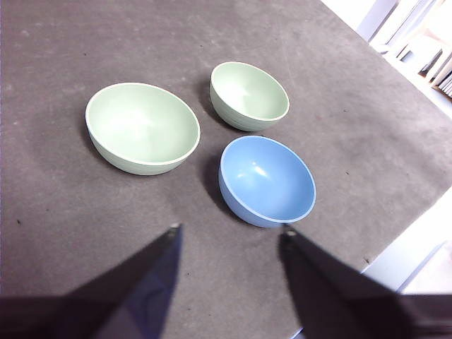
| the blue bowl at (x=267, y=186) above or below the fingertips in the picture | above |
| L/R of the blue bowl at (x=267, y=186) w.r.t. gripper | right |
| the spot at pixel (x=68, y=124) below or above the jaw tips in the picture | above |
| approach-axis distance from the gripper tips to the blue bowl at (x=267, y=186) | 0.318 metres |
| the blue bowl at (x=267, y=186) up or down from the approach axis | down |
